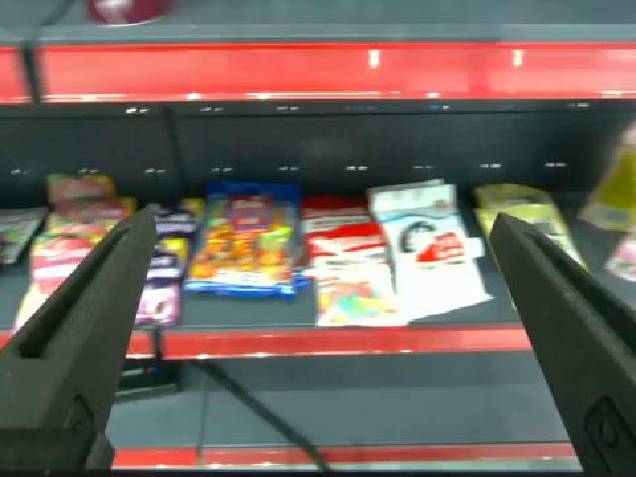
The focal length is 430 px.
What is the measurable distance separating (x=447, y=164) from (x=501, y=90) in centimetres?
44.9

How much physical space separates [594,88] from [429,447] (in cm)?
76.9

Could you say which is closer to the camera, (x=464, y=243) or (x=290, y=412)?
(x=464, y=243)

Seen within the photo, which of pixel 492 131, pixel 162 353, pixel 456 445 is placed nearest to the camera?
pixel 162 353

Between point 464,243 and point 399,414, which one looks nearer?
point 464,243

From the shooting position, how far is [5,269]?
25.91 inches

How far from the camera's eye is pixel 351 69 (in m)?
0.32

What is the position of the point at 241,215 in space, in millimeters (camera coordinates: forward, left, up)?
(698, 123, 37)

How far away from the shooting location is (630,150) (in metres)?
0.68

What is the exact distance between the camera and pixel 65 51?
0.30m

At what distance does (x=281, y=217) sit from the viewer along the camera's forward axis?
0.70m

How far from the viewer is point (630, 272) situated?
69.6cm

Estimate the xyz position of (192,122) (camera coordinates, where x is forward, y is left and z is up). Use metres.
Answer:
(0.674, 0.197, 0.181)

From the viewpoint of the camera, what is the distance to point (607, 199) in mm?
740

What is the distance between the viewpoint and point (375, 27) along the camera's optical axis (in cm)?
31.8

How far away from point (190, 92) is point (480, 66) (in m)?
0.21

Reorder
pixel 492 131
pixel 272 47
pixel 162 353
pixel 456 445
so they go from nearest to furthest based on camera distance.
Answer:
pixel 272 47, pixel 162 353, pixel 492 131, pixel 456 445

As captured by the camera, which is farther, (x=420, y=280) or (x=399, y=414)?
(x=399, y=414)

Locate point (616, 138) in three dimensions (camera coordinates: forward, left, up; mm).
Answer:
(761, -501, 168)

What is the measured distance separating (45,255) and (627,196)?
2.970ft

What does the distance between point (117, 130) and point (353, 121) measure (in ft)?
1.23

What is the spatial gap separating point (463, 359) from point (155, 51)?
92.6 centimetres

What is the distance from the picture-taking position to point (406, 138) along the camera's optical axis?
725 millimetres
